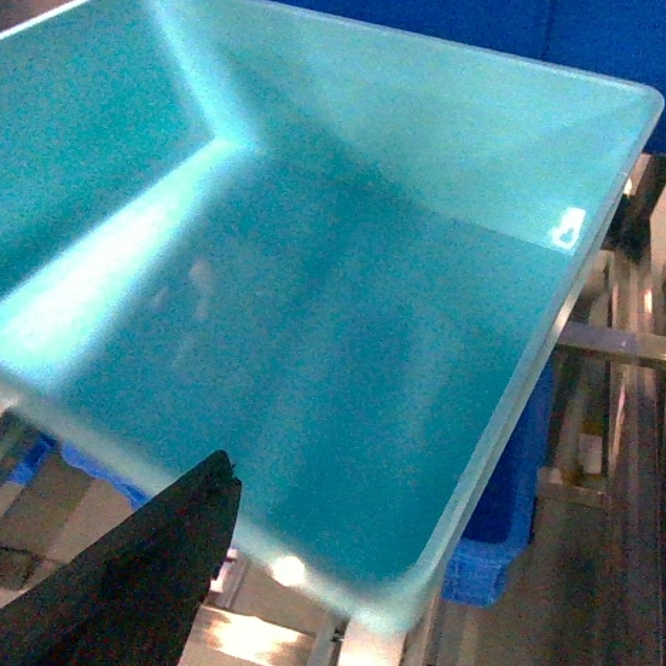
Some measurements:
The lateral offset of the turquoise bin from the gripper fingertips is 10.0 centimeters left.
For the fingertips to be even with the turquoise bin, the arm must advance 28.0 centimeters.
